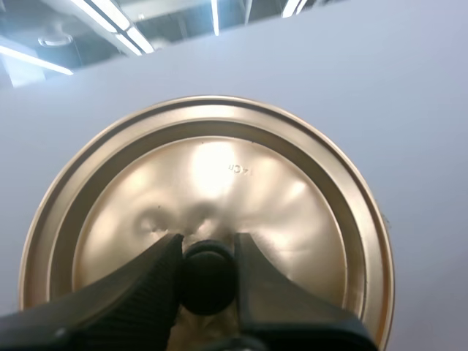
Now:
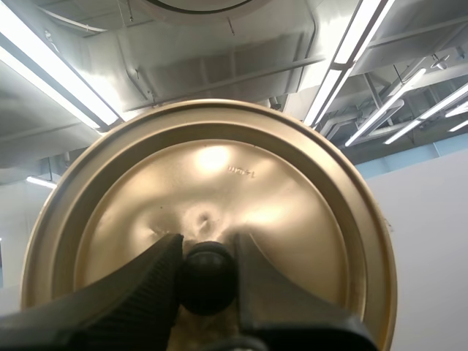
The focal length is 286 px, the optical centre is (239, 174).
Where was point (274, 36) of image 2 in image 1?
out of view
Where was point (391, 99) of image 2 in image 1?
out of view
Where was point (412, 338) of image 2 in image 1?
[412, 200]
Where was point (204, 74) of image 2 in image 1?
out of view
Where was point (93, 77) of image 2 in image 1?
out of view
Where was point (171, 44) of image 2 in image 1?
out of view
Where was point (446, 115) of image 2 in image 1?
out of view
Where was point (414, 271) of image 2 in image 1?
[437, 124]
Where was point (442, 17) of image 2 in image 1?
out of view
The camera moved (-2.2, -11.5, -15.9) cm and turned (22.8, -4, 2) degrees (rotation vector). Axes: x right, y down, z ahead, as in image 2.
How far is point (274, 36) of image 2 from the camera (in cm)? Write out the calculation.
Same point in image 1: out of view, so can't triangulate
Depth by eye ≈ 202.6 cm
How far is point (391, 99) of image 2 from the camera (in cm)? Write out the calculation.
Same point in image 1: out of view, so can't triangulate
Depth by eye ≈ 379.1 cm
